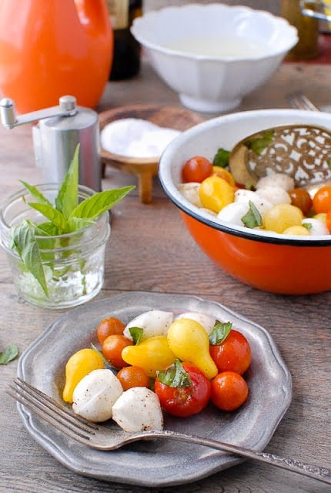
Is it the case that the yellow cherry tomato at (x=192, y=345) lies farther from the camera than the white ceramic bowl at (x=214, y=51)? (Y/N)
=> N
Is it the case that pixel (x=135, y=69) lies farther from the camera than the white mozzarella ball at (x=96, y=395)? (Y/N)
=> Y
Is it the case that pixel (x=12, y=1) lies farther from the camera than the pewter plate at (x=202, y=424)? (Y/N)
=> Y
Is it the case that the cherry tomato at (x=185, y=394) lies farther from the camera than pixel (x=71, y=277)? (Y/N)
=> N
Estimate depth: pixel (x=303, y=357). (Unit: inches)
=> 25
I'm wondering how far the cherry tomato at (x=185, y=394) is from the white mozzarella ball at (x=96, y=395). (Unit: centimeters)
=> 5
